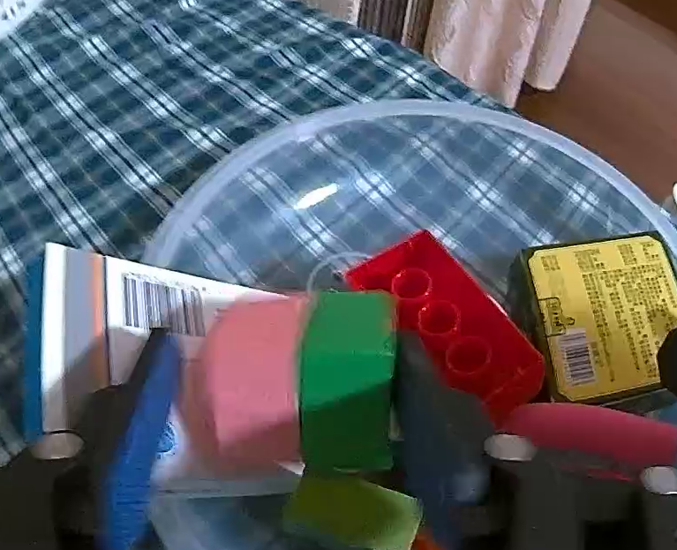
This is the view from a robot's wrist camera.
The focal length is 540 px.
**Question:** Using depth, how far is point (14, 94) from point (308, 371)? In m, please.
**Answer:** 0.277m

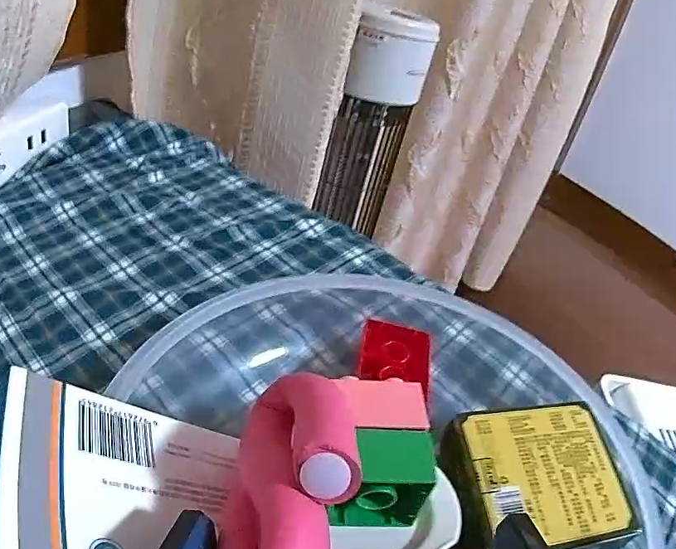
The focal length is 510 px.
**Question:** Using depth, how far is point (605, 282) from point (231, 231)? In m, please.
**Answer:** 2.015m

